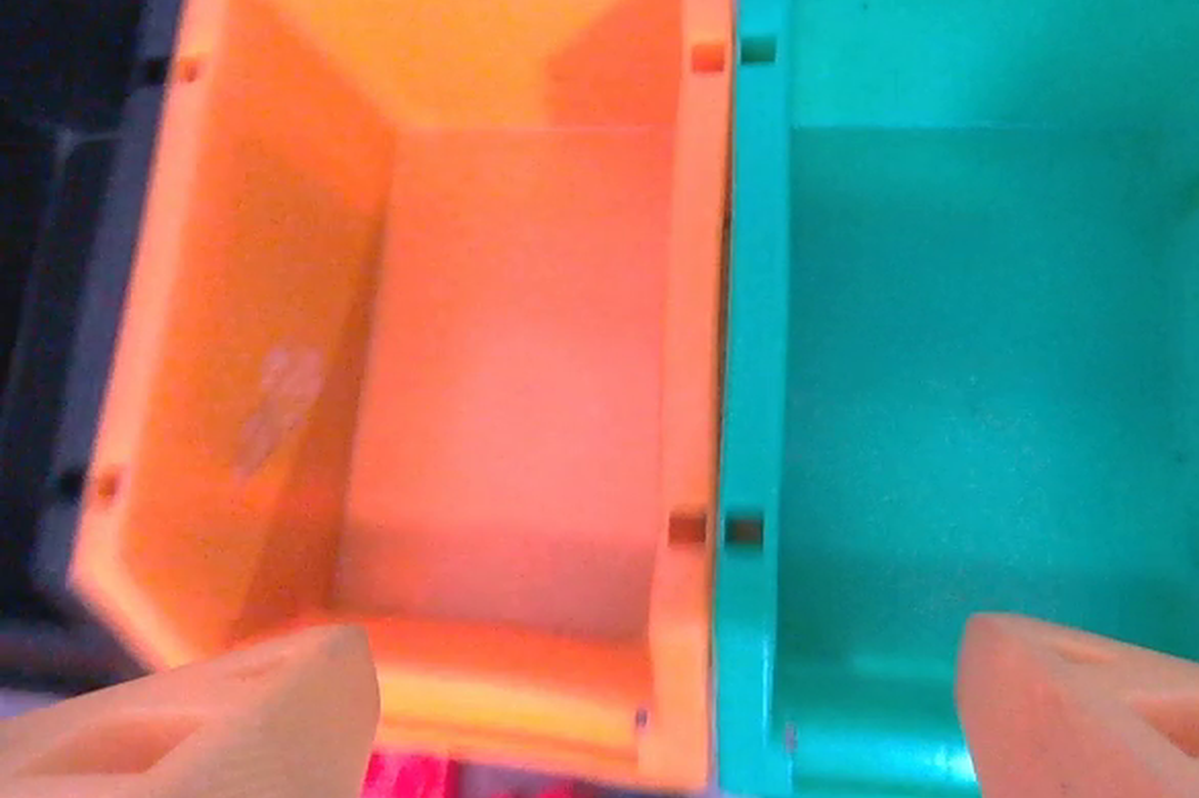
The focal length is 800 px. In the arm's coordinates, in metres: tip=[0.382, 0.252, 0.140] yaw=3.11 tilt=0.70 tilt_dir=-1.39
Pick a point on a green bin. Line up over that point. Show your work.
Green bin: at (983, 336)
Going straight down, the gripper lands at: (708, 628)
Error right in the picture ≈ 0.065 m
Error up in the picture ≈ 0.065 m
Picture right, in the arm's axes = (cos(yaw), sin(yaw)) = (cos(3.11), sin(3.11)) = (-1.000, 0.032)
Picture up, in the arm's axes = (-sin(yaw), cos(yaw)) = (-0.032, -1.000)
Move = error right × picture right + error up × picture up = 0.065 × (-1.000, 0.032) + 0.065 × (-0.032, -1.000) = (-0.067, -0.063) m
Target = tip + move = (0.382, 0.252) + (-0.067, -0.063) = (0.315, 0.189) m
Distance to move = √((-0.067)² + (-0.063)²) = 0.092 m
Lined up to begin with (within 0.02 m)? 0.092 ≥ 0.02, so no
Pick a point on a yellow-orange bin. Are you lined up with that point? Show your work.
Yellow-orange bin: at (430, 336)
Going straight down, the gripper lands at: (708, 628)
Error right in the picture ≈ -0.086 m
Error up in the picture ≈ 0.074 m
Picture right, in the arm's axes = (cos(yaw), sin(yaw)) = (cos(3.11), sin(3.11)) = (-1.000, 0.032)
Picture up, in the arm's axes = (-sin(yaw), cos(yaw)) = (-0.032, -1.000)
Move = error right × picture right + error up × picture up = -0.086 × (-1.000, 0.032) + 0.074 × (-0.032, -1.000) = (0.084, -0.077) m
Target = tip + move = (0.382, 0.252) + (0.084, -0.077) = (0.466, 0.175) m
Distance to move = √(0.084² + (-0.077)²) = 0.114 m
Lined up (within 0.02 m)? 0.114 ≥ 0.02, so no
